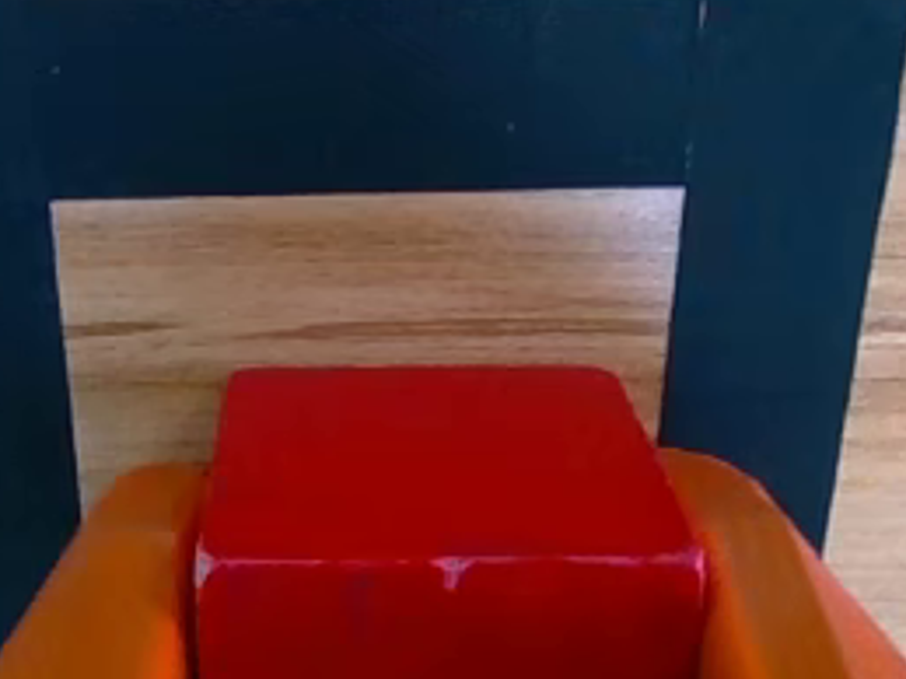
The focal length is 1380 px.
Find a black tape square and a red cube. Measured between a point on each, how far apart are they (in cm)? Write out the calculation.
Black tape square: pixel (358, 89), depth ≈ 13.0 cm
Red cube: pixel (442, 596), depth ≈ 11.0 cm
Offset in the image plane ≈ 4.6 cm
Depth offset = 13.0 - 11.0 = 2.0 cm
Straight-line distance = √(offset in the image plane² + depth offset²) = √(4.6² + 2.0²) = 5.0 cm
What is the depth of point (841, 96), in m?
0.132
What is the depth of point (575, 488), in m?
0.119
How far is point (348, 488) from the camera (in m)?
0.120
